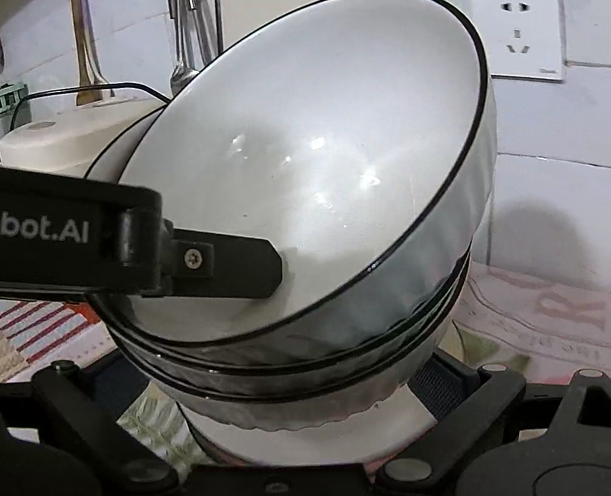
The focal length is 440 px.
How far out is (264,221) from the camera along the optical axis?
0.149m

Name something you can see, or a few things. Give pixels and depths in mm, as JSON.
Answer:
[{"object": "patterned cloth", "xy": [609, 354], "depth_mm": 314}]

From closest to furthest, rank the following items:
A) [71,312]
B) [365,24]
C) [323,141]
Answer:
1. [365,24]
2. [323,141]
3. [71,312]

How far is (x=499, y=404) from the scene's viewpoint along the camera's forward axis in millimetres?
76

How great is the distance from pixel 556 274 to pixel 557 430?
1.414 ft

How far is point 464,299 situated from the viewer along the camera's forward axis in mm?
419

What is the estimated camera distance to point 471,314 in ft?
1.309

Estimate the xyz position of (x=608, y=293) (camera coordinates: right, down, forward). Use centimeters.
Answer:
(32.8, 4.9, 39.5)

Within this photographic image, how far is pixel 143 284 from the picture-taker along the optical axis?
0.242 feet

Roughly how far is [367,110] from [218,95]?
0.176 feet

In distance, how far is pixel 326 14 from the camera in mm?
135

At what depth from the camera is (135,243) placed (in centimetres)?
7.3

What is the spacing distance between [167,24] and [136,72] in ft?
0.416

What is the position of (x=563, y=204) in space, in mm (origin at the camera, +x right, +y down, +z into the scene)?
(263, -44, 395)

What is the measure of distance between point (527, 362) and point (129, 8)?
745 millimetres

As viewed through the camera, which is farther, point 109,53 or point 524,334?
point 109,53

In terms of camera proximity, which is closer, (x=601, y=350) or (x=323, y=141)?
(x=323, y=141)

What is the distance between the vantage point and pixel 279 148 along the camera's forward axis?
0.154 metres
